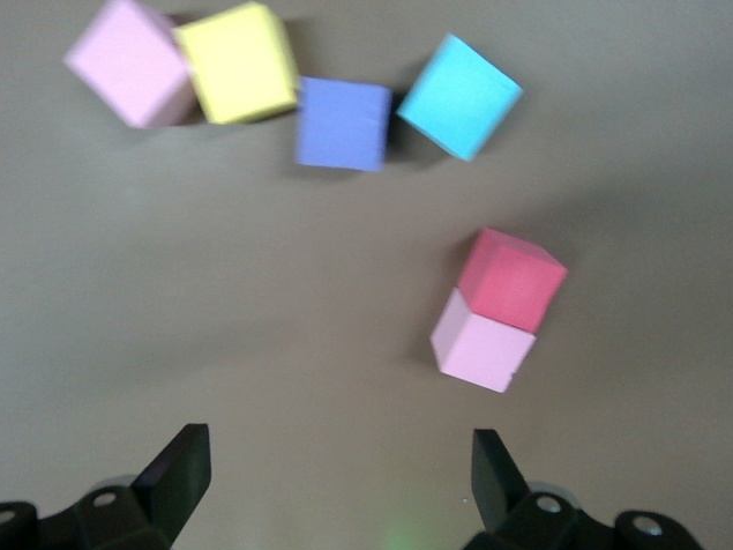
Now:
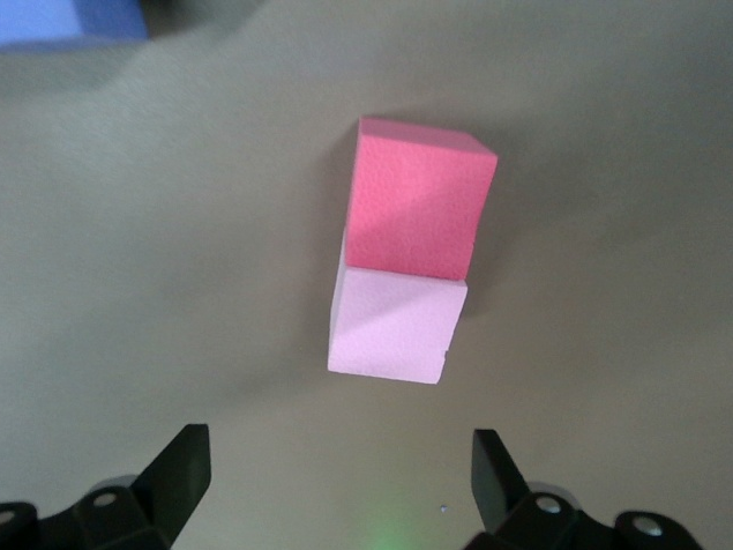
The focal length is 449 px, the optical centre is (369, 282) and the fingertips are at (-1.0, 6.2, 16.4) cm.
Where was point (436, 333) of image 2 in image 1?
[510, 360]
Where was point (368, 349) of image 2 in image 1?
[468, 362]
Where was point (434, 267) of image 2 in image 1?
[517, 322]
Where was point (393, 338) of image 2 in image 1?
[484, 359]
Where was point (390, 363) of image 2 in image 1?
[478, 374]
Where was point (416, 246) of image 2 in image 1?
[510, 308]
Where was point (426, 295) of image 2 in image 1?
[510, 337]
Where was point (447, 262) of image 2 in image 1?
[525, 321]
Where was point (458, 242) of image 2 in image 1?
[533, 310]
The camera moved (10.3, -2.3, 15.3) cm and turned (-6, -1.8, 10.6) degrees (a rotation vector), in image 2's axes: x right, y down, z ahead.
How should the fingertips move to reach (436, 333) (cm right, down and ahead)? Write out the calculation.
In image 1: (510, 360)
Lens distortion: small
With the camera's turn undone = (510, 360) rotated by (6, 1.8, -10.6) degrees = (532, 285)
Parallax in x = 532 - 436 = 96 px
Pixels from centre = 532 - 369 = 163 px
Depth = (focal length * move right - pixels from centre * move ahead) / parallax = (449 * 10.3 - 163 * 15.3) / 96 = (4624.7 - 2493.9) / 96 = 2130.8 / 96 = 22.2 cm
Right of the camera = (x - centre x) * depth / focal length = (436 - 369) * 22.2 / 449 = 3.3 cm
Down from the camera = (y - centre y) * depth / focal length = (333 - 282) * 22.2 / 449 = 2.5 cm
From the fingertips = (right, down, depth) - fingertips = (3.3, 2.5, 22.2) - (-1.0, 6.2, 16.4) = (4.3, -3.7, 5.8) cm
Between the fingers? no
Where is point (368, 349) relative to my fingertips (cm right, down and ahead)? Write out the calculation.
In image 1: (468, 362)
Lens distortion: small
With the camera's turn undone = (468, 362) rotated by (6, 1.8, -10.6) degrees = (490, 294)
Parallax in x = 490 - 368 = 122 px
Pixels from centre = 490 - 369 = 121 px
Depth = (focal length * move right - pixels from centre * move ahead) / parallax = (449 * 10.3 - 121 * 15.3) / 122 = (4624.7 - 1851.3) / 122 = 2773.4 / 122 = 22.7 cm
Right of the camera = (x - centre x) * depth / focal length = (368 - 369) * 22.7 / 449 = -0.1 cm
Down from the camera = (y - centre y) * depth / focal length = (349 - 282) * 22.7 / 449 = 3.4 cm
From the fingertips = (right, down, depth) - fingertips = (-0.1, 3.4, 22.7) - (-1.0, 6.2, 16.4) = (0.9, -2.8, 6.3) cm
Between the fingers? no
